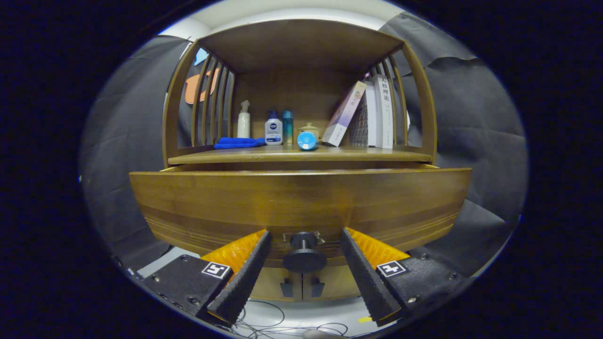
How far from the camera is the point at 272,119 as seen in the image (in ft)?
1.57

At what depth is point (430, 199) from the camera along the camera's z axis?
141 millimetres

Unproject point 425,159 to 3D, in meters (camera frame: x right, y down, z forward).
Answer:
(0.238, -0.027, 0.229)

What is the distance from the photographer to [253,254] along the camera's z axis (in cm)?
9.4

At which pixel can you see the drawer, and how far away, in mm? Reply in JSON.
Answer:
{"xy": [300, 202], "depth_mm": 133}

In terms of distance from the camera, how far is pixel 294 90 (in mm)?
498

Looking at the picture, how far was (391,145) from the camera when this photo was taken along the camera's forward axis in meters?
0.37

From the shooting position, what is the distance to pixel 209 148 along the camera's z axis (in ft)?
1.20

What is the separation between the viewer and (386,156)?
8.64 inches

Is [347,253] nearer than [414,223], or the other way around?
[347,253]

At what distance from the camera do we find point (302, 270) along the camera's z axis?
0.11 m

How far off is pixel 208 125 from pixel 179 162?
0.20 meters

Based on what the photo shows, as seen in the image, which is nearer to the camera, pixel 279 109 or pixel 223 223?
pixel 223 223

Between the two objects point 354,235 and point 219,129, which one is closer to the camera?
point 354,235

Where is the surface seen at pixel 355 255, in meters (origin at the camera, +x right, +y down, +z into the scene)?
(0.038, 0.074, 0.095)

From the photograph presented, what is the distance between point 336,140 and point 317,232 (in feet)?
0.99

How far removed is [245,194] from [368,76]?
643mm

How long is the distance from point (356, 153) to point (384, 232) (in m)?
0.14
